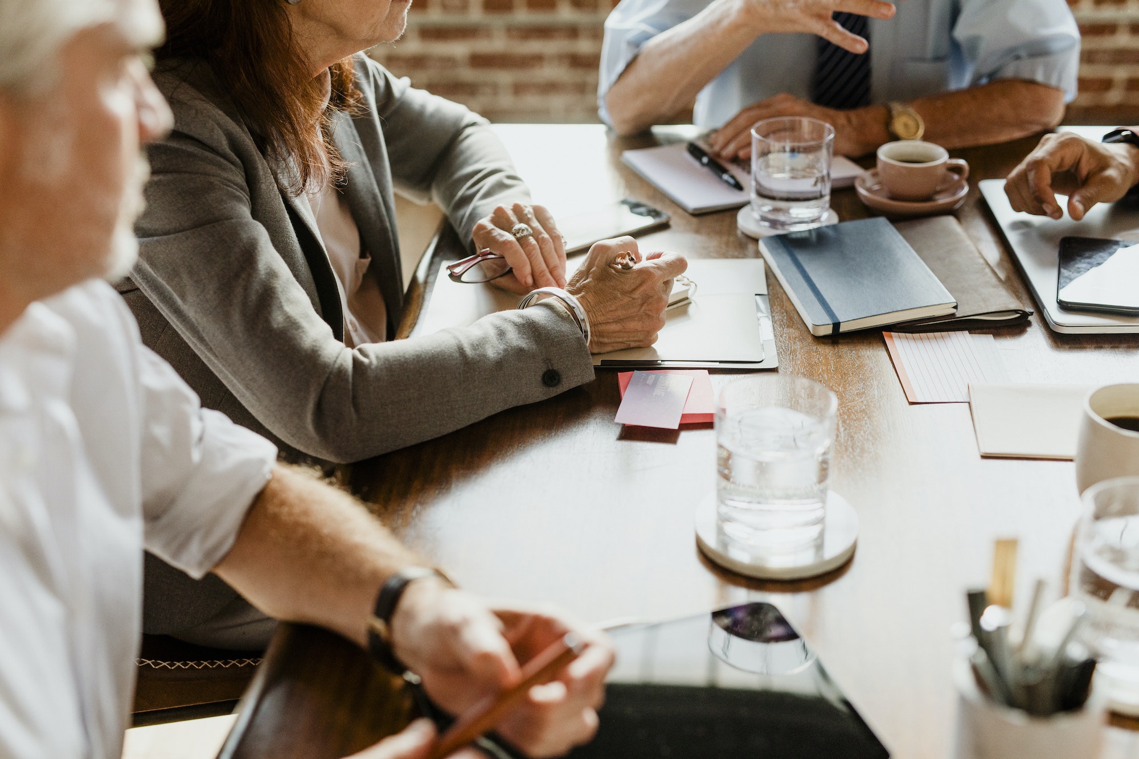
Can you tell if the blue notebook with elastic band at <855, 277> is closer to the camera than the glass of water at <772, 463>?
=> no
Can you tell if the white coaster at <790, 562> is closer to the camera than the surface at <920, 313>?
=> yes
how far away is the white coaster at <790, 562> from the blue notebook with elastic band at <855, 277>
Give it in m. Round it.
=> about 0.38 metres
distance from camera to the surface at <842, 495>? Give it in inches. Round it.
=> about 37 inches
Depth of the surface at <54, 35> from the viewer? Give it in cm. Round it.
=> about 75 centimetres
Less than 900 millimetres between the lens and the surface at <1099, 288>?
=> no
